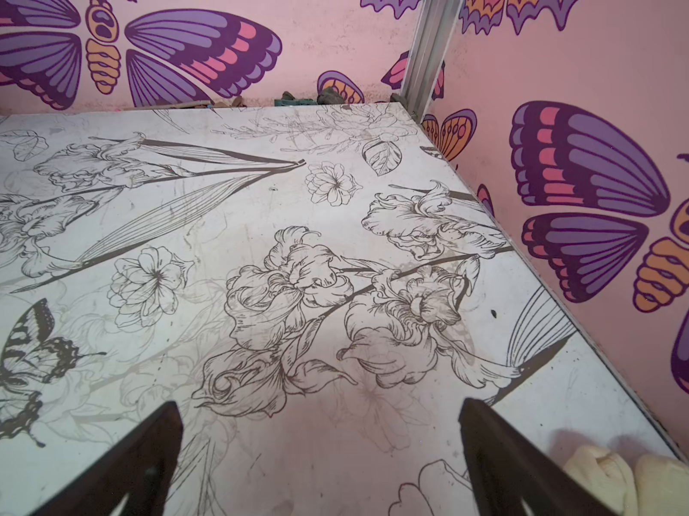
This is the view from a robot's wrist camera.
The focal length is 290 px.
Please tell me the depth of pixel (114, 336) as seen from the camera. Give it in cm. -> Roughly 17.2 centimeters from the viewpoint.
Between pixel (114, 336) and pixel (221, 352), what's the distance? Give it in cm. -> Straight line: 6.8 centimeters.
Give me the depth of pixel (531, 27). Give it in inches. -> Estimated at 11.2 inches.
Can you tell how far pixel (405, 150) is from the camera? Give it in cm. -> Approximately 34.1 centimeters.
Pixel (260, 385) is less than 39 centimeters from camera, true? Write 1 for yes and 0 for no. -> 1
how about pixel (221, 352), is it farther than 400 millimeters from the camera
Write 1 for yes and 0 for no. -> 0
